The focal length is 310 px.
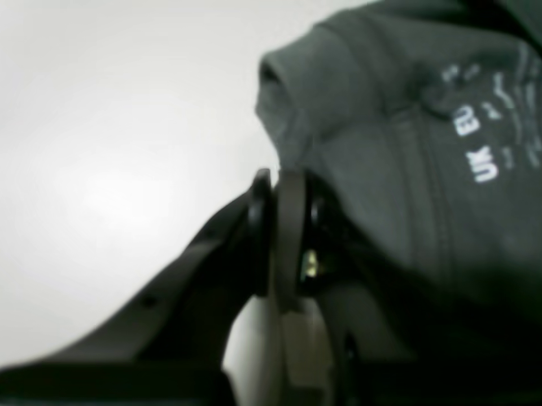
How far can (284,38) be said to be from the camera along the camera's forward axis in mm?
150

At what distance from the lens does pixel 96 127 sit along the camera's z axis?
0.160 meters

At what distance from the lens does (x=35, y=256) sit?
15.6cm

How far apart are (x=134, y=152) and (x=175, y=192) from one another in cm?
3.0

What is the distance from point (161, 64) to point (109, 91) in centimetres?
3.1

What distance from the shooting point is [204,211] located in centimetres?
14.6

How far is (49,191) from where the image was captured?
160 millimetres

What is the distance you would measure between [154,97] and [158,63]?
1.8 centimetres

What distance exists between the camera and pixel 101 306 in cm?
14.8

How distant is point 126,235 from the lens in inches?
5.93

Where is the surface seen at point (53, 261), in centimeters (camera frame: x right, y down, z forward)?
(-10.7, 2.9, 15.5)

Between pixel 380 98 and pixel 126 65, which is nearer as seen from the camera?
pixel 380 98

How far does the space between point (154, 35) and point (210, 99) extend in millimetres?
47

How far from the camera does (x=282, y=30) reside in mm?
151

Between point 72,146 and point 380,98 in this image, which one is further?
point 72,146

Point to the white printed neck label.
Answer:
[491, 135]

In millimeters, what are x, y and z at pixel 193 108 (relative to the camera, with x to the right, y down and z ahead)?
(-38, -47, 153)
